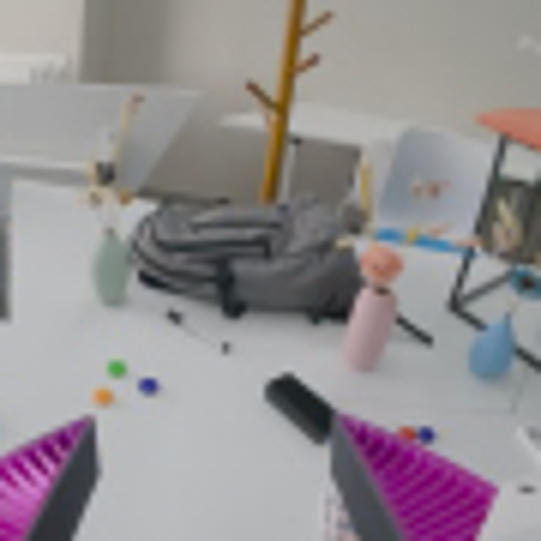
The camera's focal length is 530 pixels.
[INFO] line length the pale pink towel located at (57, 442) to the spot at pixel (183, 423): Not found
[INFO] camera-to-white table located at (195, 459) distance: 68.6 centimetres
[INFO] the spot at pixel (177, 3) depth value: 266.1 centimetres
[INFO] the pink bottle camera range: 86.4 centimetres
